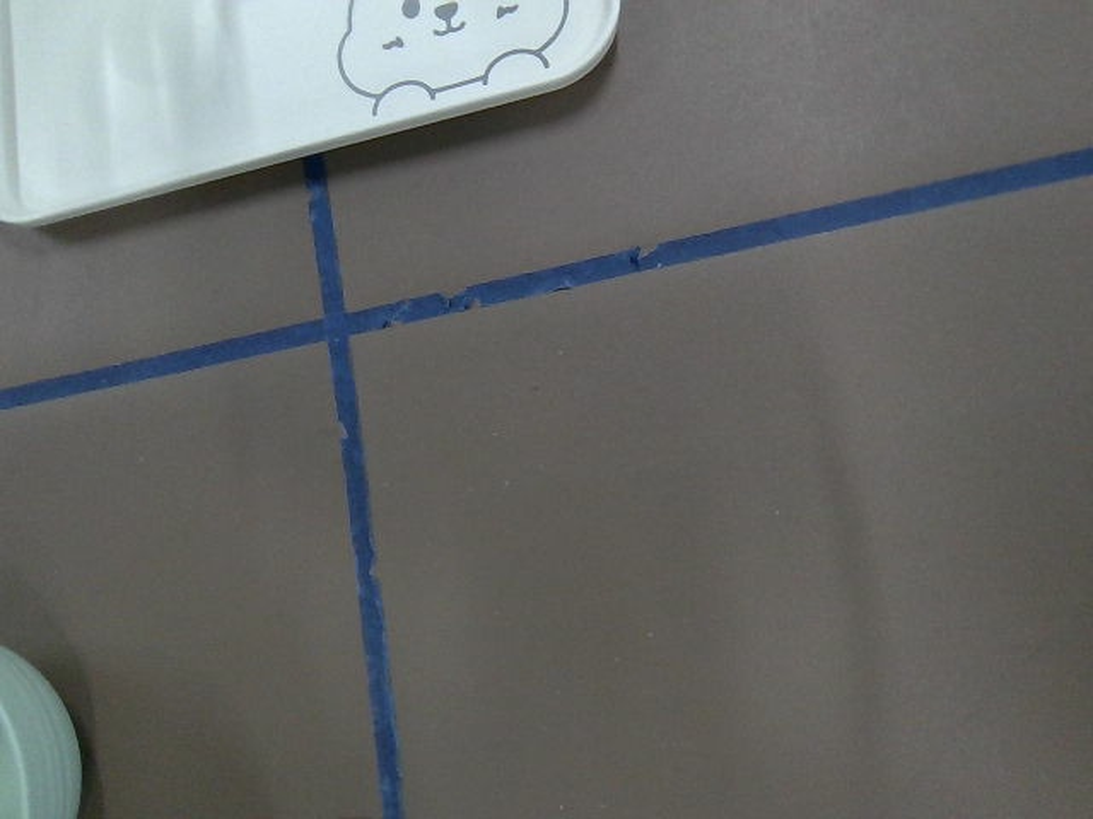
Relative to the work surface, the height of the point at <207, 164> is 0.0 cm.
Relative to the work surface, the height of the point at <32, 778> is 5.2 cm.
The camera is 30.8 cm above the work surface.
